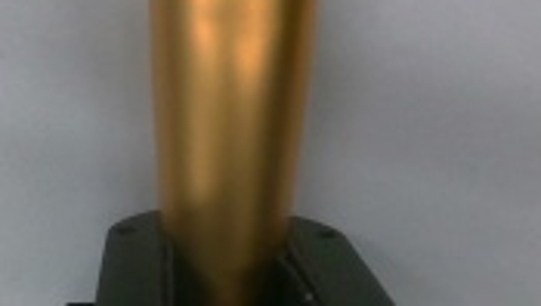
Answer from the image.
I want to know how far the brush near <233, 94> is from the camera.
Roughly 7.4 centimetres
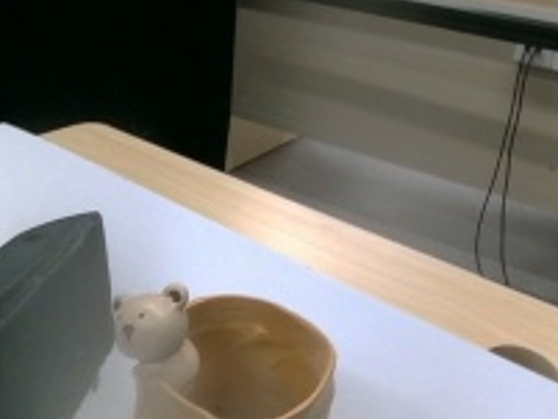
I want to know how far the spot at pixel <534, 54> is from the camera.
Roughly 130.7 centimetres
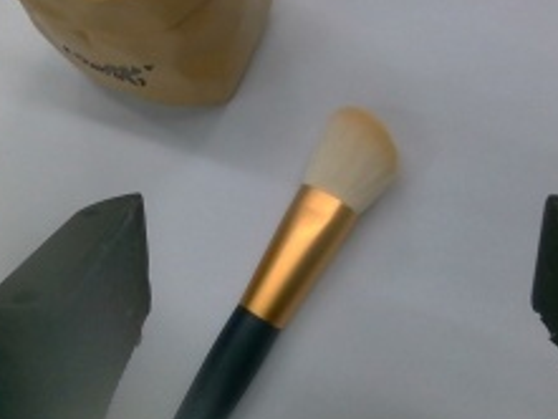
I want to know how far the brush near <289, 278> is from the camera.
Roughly 18.1 centimetres
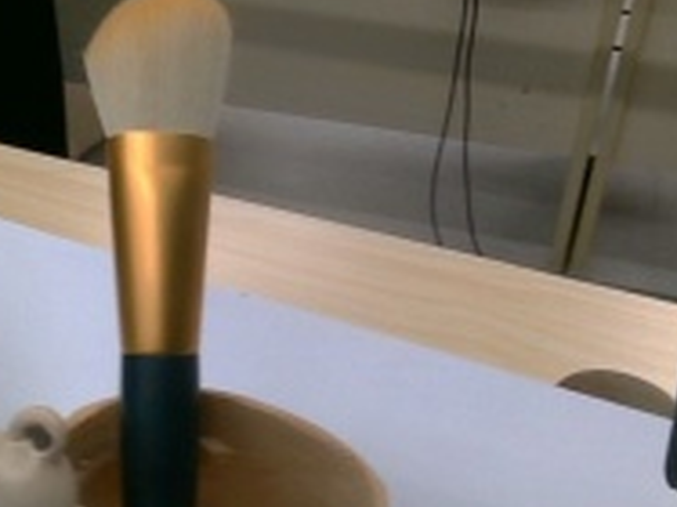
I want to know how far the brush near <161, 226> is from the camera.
Roughly 16.1 centimetres
